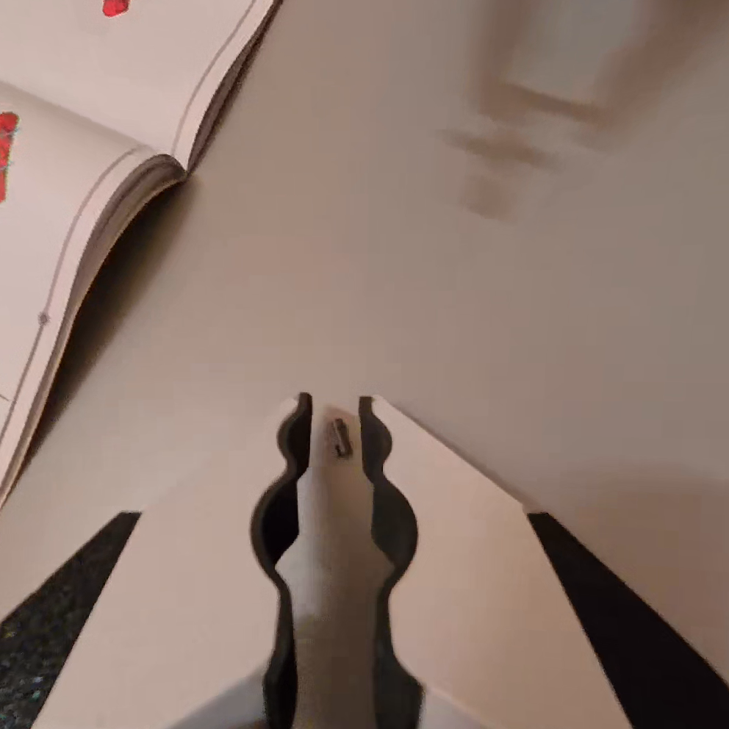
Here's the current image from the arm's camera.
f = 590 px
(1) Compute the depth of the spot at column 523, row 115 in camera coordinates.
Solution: 7.4 inches
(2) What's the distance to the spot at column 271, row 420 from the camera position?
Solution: 4.8 inches
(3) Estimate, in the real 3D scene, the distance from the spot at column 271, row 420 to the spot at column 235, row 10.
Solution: 5.7 inches
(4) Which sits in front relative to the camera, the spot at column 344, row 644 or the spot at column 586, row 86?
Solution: the spot at column 344, row 644
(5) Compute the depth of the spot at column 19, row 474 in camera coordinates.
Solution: 6.5 inches
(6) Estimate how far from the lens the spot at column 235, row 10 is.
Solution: 7.9 inches
